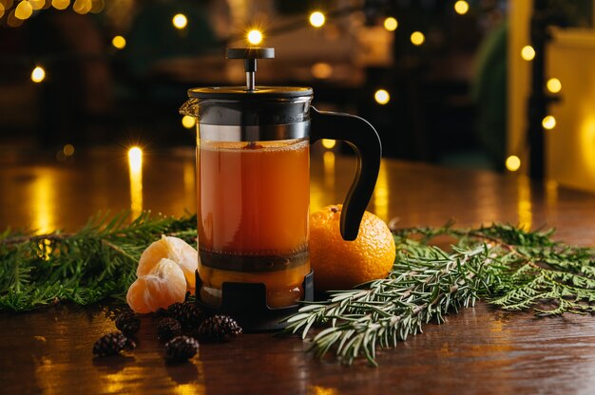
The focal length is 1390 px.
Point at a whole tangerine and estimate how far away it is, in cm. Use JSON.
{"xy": [348, 253], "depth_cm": 104.2}
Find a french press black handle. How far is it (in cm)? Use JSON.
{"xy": [365, 161], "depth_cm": 100.0}
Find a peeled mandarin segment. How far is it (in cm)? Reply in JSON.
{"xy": [172, 253], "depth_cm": 106.0}
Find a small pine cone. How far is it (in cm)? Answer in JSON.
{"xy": [219, 329], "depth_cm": 96.3}
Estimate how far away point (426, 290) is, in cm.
103.4
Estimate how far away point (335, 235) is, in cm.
104.7
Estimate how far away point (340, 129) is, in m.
1.00
